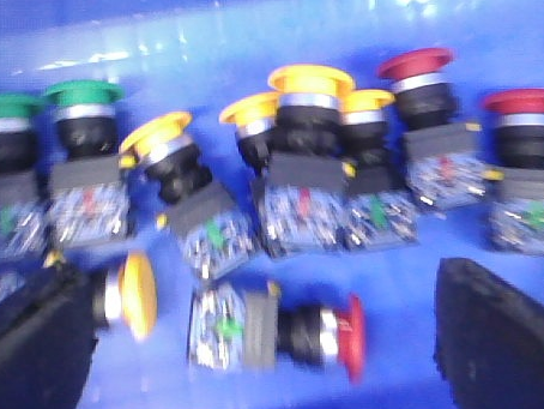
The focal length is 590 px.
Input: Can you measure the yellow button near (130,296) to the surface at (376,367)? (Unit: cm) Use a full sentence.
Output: The distance from the yellow button near (130,296) to the surface at (376,367) is 12.3cm.
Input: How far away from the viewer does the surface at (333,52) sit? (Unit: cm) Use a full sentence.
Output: The image puts the surface at (333,52) at a depth of 31.3cm.
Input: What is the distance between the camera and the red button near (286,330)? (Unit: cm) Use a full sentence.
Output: The image puts the red button near (286,330) at a depth of 26.8cm.
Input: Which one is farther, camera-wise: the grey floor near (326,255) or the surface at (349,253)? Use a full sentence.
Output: I don't see the grey floor anywhere in the frame.
